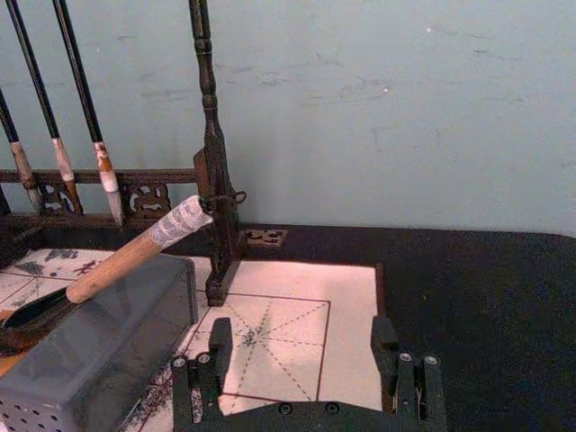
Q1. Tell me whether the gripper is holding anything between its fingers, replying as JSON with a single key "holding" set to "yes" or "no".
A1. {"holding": "no"}

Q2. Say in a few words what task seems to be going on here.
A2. Handling calligraphy tools

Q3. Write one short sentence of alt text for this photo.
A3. A black gripper reaches over a sheet of grid paper beside a grey container and a dark wooden rack of hanging brushes.

Q4. Depth reading at the point at (x=467, y=304) in mm? Digits only.
A4. 290

